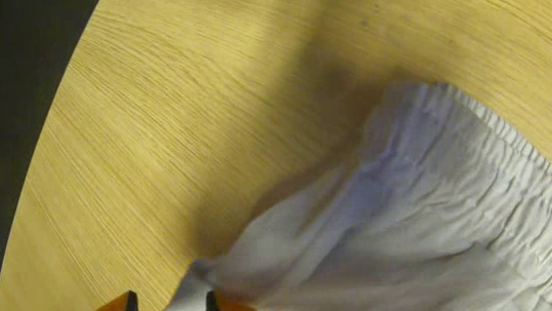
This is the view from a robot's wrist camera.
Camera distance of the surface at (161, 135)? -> About 20.6 cm.
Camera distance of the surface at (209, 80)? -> About 19.5 cm.
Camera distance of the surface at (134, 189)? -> About 21.3 cm.
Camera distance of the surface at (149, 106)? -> About 21.3 cm.
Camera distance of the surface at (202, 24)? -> About 20.0 cm.
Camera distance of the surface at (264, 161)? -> About 17.6 cm.
